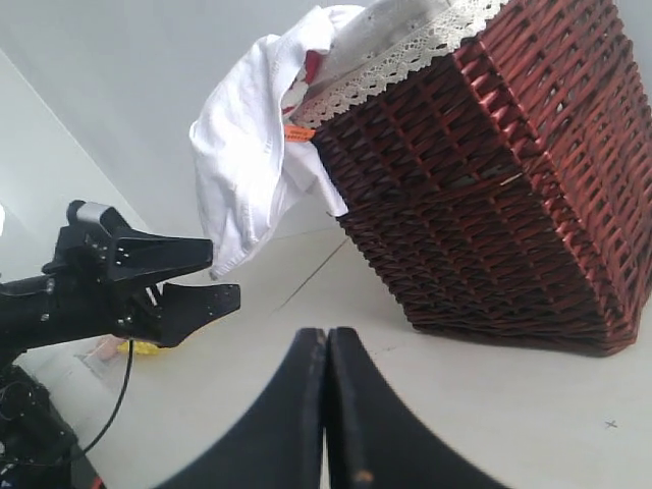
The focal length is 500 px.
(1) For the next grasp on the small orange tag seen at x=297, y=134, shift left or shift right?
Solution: From the hand's current position, the small orange tag seen at x=297, y=134 is to the left.
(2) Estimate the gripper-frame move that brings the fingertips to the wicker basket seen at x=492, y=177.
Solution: Using the gripper's own axes, the move from the fingertips to the wicker basket seen at x=492, y=177 is 145 mm to the right, 39 mm down and 306 mm forward.
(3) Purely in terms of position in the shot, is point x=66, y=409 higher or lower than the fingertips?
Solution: In the shot, point x=66, y=409 appears lower than the fingertips.
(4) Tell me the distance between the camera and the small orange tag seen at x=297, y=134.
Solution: From the look of it, the small orange tag seen at x=297, y=134 is 517 mm from the camera.
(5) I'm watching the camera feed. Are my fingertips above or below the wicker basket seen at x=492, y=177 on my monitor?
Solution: In the picture, the fingertips are below the wicker basket seen at x=492, y=177.
